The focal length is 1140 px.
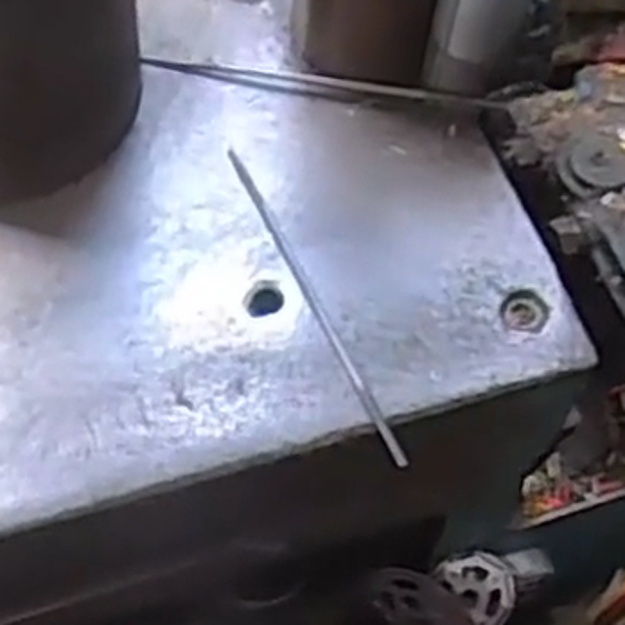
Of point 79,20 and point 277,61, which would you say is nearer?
point 79,20

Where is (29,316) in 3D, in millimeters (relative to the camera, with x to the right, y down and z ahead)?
(-108, 2, 438)

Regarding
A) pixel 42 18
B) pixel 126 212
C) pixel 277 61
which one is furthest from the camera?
pixel 277 61

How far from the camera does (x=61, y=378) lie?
0.43m

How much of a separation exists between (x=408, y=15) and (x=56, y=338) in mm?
201

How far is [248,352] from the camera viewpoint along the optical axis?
43.8cm

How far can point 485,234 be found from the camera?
47.4 cm

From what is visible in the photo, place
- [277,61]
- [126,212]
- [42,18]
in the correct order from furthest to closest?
1. [277,61]
2. [126,212]
3. [42,18]

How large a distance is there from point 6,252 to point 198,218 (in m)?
0.08

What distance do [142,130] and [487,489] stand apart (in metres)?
0.23

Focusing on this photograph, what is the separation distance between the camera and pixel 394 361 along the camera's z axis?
43.9 centimetres

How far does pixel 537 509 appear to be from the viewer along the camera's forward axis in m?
0.60

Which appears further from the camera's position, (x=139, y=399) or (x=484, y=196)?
(x=484, y=196)

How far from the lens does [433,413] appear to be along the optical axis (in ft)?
1.42

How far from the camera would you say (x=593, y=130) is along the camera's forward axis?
24.76 inches

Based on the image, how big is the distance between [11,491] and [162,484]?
0.05 meters

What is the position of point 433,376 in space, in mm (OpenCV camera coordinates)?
(47, 25, 435)

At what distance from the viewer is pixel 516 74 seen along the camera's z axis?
1.608 ft

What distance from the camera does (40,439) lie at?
1.353ft

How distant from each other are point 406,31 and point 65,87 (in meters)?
0.15

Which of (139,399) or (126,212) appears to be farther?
(126,212)

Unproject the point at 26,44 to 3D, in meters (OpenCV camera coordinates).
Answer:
(-0.104, -0.097, 0.424)

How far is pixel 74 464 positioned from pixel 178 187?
13.0 centimetres
